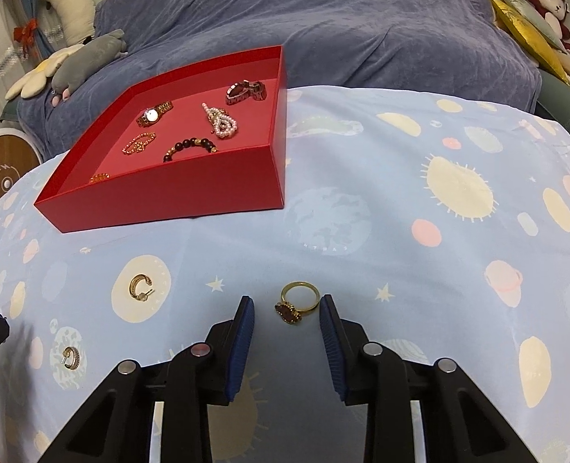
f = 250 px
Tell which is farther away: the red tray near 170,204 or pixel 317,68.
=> pixel 317,68
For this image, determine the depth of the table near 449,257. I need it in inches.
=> 5.1 inches
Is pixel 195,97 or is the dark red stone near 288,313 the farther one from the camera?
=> pixel 195,97
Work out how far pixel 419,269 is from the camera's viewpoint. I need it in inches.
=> 5.1 inches
